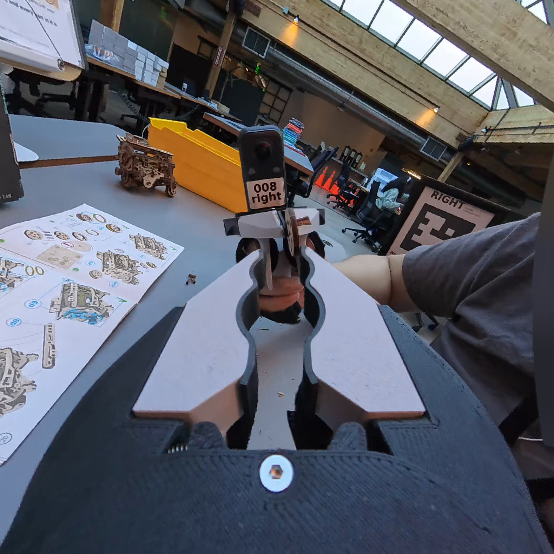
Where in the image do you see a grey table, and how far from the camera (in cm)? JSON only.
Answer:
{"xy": [199, 220], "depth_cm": 53.3}

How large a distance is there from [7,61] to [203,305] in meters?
0.455

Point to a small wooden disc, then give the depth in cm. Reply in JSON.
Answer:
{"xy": [292, 233], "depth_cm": 15.6}

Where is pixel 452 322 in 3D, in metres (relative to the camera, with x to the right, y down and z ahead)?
(0.244, 0.064, 0.386)

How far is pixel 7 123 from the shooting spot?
0.290 metres

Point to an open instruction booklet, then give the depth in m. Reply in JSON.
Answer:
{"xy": [39, 304], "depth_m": 0.230}

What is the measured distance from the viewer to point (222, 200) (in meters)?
0.651

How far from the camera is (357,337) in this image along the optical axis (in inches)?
3.23

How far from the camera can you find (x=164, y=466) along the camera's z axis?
0.052 metres

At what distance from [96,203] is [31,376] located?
0.297 m

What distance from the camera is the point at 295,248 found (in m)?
0.155

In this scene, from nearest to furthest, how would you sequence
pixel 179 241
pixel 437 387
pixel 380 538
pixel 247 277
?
pixel 380 538 → pixel 437 387 → pixel 247 277 → pixel 179 241

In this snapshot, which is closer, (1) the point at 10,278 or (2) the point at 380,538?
(2) the point at 380,538

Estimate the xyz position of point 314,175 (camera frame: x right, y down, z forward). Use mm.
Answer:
(389, -1051, 2919)

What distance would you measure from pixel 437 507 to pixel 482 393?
33.5cm

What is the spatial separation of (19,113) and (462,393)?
3.455 metres

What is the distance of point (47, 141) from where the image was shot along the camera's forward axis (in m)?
0.511

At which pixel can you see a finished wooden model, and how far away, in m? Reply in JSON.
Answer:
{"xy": [145, 165], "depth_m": 0.492}

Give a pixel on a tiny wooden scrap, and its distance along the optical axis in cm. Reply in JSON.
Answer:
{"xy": [190, 278], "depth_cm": 36.3}

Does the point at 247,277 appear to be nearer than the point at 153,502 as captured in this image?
No

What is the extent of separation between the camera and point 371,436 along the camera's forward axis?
0.062 metres

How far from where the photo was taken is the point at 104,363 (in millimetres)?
221
